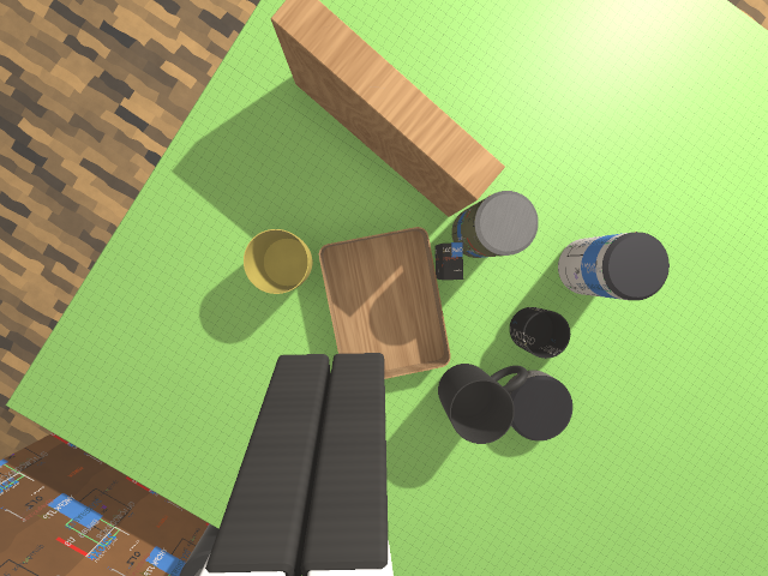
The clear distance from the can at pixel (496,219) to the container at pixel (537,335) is 9 centimetres.
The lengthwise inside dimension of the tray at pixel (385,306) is 17 centimetres.
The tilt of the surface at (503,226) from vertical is 90 deg.
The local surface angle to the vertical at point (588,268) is 0 deg.
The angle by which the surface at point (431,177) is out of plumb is 0 deg.
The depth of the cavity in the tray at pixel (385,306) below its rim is 3 centimetres.
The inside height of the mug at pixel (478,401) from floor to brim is 8 centimetres.
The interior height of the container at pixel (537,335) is 4 centimetres.
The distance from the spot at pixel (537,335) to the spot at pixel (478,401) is 12 centimetres.
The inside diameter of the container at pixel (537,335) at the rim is 6 centimetres.
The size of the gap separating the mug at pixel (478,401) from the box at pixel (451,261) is 11 centimetres.
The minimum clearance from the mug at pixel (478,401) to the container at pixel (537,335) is 2 centimetres.
